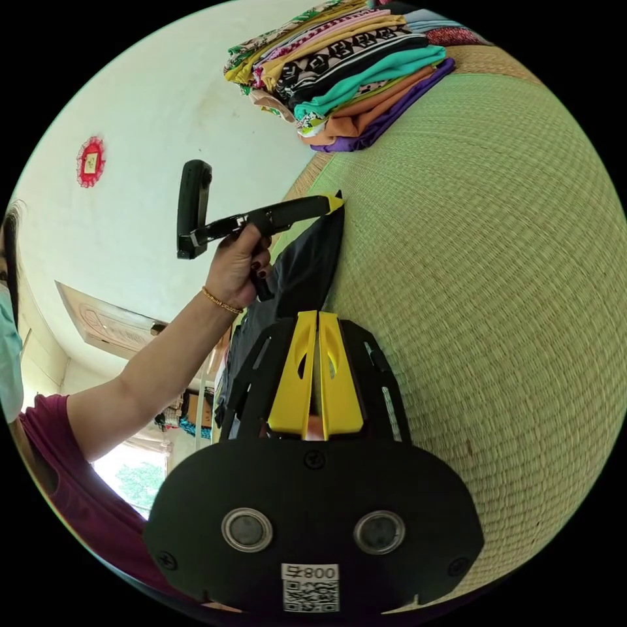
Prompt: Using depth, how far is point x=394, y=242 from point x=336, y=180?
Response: 246mm

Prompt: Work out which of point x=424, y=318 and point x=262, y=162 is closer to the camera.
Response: Point x=424, y=318

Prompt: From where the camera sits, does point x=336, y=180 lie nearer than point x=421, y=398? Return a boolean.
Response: False

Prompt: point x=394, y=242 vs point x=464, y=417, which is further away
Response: Point x=394, y=242

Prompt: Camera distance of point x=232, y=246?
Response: 198mm

